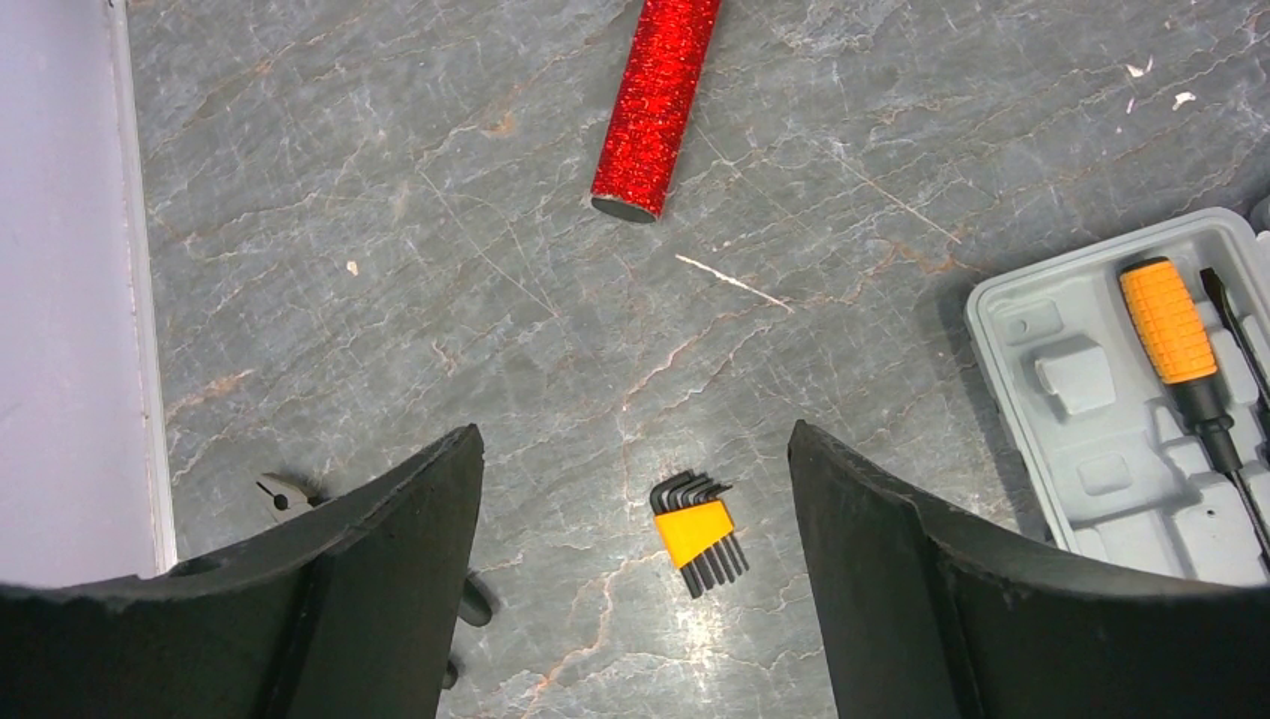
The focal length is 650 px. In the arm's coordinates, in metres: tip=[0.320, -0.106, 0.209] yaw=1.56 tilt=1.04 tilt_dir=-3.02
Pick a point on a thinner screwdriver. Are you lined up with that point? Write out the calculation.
Thinner screwdriver: pixel (1170, 333)
Going straight down, the gripper lands at: (721, 450)
Offset right in the picture ≈ 0.199 m
Offset up in the picture ≈ 0.050 m
Picture right, in the arm's axes = (cos(yaw), sin(yaw)) = (cos(1.56), sin(1.56)) = (0.011, 1.000)
Picture up, in the arm's axes = (-sin(yaw), cos(yaw)) = (-1.000, 0.011)
Move = offset right × picture right + offset up × picture up = 0.199 × (0.011, 1.000) + 0.050 × (-1.000, 0.011) = (-0.048, 0.200) m
Target = tip + move = (0.320, -0.106) + (-0.048, 0.200) = (0.272, 0.094) m
Distance to move = √((-0.048)² + 0.200²) = 0.206 m
Lined up (within 0.02 m)? 0.206 ≥ 0.02, so no
